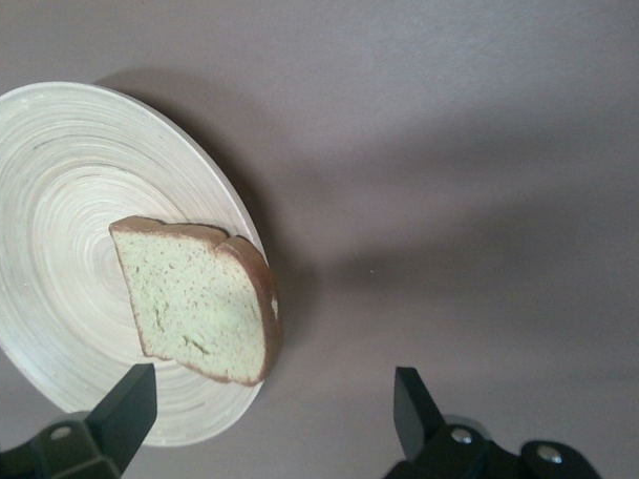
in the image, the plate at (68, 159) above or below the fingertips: Above.
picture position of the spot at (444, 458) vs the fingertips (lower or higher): Lower.
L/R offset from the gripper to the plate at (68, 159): Left: 6.7 in.
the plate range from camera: 12.2 in.
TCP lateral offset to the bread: Left: 2.3 in.
